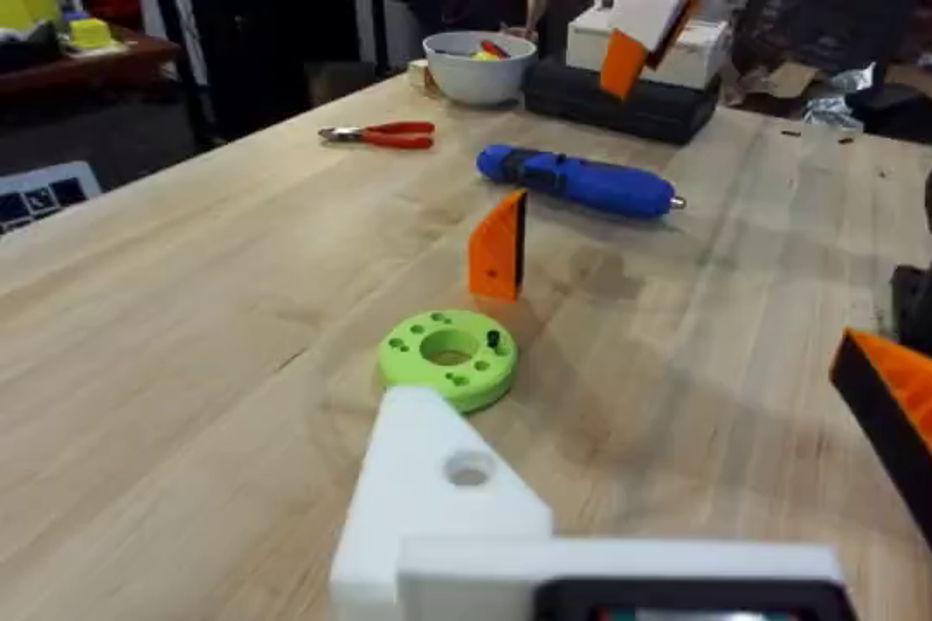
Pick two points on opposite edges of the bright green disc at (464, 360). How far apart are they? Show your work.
Physical size ~ 8.8 cm
Edges: (389, 333), (511, 378)
Apparent size = sqrt((511 - 389)**2 + (378 - 333)**2) = 130 px
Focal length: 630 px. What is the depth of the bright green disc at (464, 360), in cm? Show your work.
Distance from the camera = focal length * physical size / apparent size = 630 * 8.8 / 130 = 42.6 cm
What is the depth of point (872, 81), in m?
1.469
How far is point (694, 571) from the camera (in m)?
0.100
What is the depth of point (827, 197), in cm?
69.5
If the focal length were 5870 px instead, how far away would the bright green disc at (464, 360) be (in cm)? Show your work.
Distance from the camera = focal length * physical size / apparent size = 5870 * 8.8 / 130 = 397.4 cm
